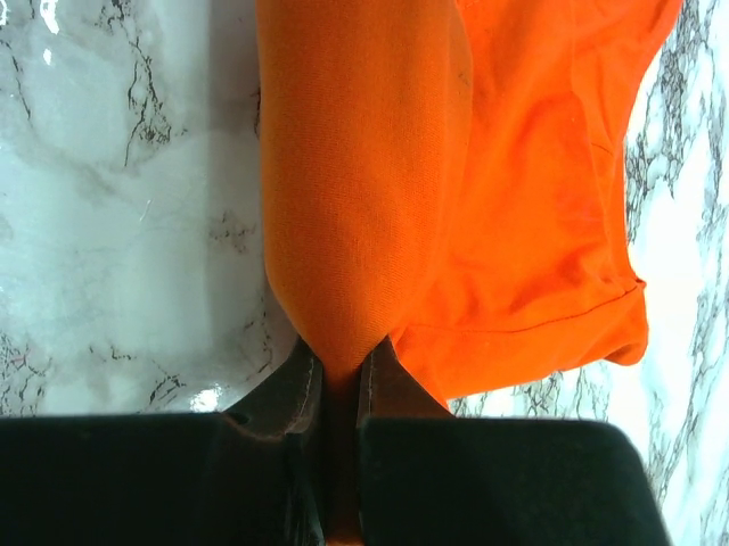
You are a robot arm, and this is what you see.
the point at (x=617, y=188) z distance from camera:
9.7 inches.
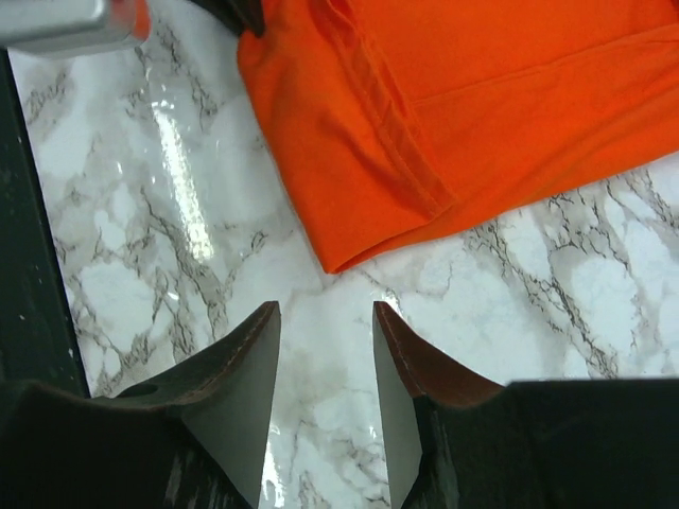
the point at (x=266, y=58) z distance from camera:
9.9 inches.
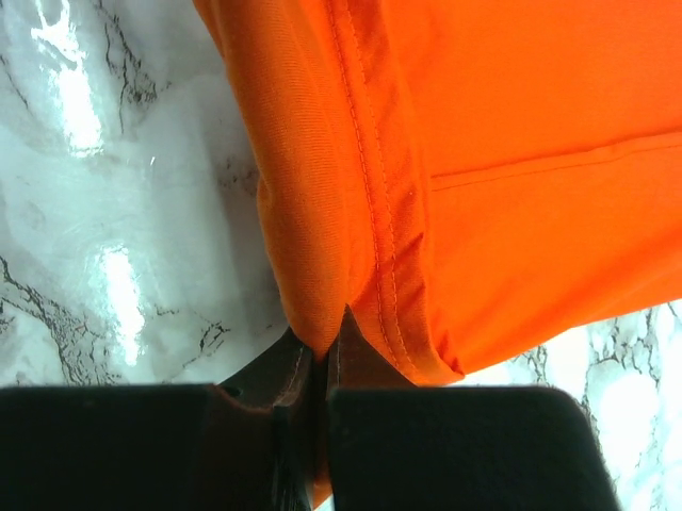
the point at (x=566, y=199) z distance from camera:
7.1 inches.
